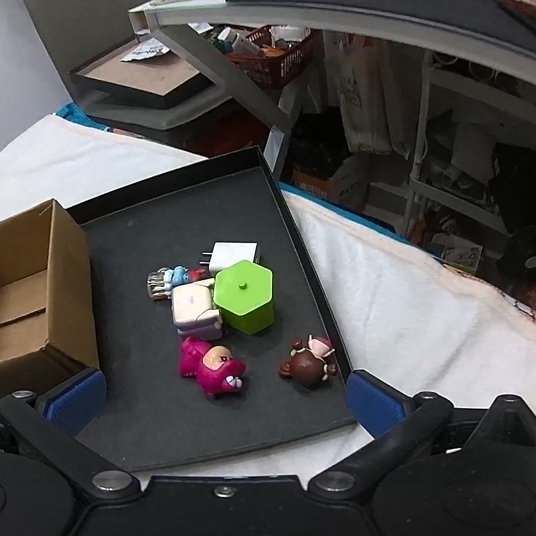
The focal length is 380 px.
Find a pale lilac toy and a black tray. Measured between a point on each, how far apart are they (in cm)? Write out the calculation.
Pale lilac toy: pixel (197, 315), depth ≈ 32.3 cm
Black tray: pixel (164, 423), depth ≈ 31.3 cm
Offset across the image ≈ 10.0 cm
Depth offset = 32.3 - 31.3 = 1.0 cm
Total distance = √(offset across the image² + depth offset²) = √(10.0² + 1.0²) = 10.0 cm
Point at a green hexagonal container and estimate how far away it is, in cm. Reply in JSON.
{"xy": [245, 298], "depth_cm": 31.8}
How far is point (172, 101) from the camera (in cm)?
67.8
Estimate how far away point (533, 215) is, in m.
0.50
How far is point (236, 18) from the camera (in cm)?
35.1
